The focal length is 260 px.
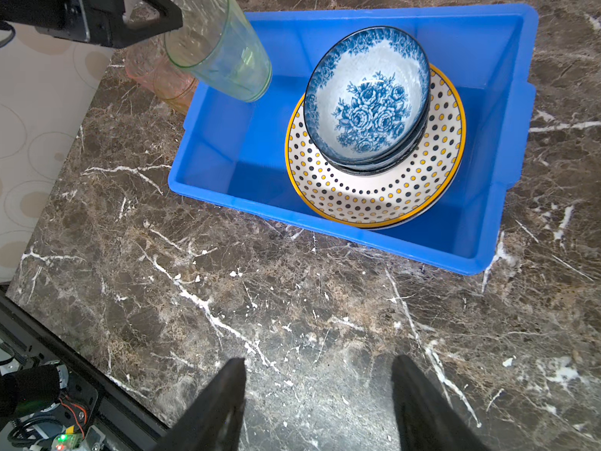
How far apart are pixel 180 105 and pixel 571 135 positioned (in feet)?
1.639

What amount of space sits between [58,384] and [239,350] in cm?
32.1

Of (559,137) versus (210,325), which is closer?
(559,137)

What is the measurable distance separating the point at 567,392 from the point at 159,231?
56.8 centimetres

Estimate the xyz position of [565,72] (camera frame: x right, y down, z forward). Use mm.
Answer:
(318, -172, 281)

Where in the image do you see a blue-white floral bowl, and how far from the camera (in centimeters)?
(367, 97), 27.2 centimeters

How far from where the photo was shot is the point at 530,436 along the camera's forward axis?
234 millimetres

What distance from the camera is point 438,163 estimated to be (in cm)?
27.2

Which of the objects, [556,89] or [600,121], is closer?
[600,121]

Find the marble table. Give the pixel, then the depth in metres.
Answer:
[310,307], 0.339 metres

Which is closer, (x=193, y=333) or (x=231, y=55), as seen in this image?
(x=231, y=55)

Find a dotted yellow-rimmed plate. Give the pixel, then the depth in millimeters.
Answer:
(373, 196), 300 millimeters

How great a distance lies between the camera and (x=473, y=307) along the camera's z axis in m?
0.272

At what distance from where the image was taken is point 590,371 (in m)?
0.227

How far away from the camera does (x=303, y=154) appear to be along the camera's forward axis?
334 mm

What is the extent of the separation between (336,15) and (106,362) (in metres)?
0.585

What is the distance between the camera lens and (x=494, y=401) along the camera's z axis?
25.0 cm

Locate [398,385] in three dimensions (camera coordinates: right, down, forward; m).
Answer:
(0.034, 0.051, 0.085)

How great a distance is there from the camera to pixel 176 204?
459 millimetres

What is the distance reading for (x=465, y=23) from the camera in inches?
9.64
